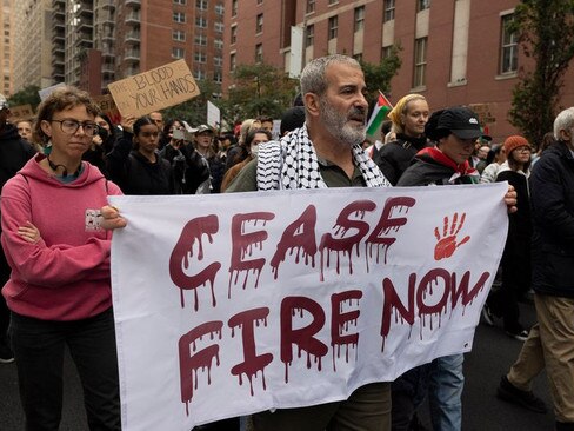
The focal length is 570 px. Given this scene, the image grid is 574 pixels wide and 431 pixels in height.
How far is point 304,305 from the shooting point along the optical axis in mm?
2327

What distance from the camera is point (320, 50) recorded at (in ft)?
124

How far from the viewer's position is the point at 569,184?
3.70 metres

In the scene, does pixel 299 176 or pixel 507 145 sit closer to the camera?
pixel 299 176

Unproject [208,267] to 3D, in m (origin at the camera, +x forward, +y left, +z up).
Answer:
(2.19, 0.30, -0.20)

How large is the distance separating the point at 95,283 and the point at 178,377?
0.77m

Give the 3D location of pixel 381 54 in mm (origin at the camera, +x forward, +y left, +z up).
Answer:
(32518, -5407, 9162)

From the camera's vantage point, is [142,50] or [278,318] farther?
[142,50]

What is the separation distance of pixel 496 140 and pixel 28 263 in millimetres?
24934

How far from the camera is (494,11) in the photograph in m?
25.4

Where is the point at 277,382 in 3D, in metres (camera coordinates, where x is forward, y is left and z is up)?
(2.28, 0.04, -0.66)

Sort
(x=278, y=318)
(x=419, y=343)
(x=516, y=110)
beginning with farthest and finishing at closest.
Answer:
(x=516, y=110) → (x=419, y=343) → (x=278, y=318)

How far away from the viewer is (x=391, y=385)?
2800mm

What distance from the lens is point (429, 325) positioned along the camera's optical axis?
2745 millimetres

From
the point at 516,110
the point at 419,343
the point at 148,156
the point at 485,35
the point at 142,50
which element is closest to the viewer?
the point at 419,343

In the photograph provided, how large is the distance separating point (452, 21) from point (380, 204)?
1101 inches

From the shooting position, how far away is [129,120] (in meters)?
4.96

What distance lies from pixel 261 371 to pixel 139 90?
13.8ft

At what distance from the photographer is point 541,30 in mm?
16822

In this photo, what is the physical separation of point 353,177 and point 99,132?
291 centimetres

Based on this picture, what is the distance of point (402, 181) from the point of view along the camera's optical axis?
3.30m

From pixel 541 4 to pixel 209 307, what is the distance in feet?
57.6

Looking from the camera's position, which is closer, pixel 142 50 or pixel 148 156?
pixel 148 156
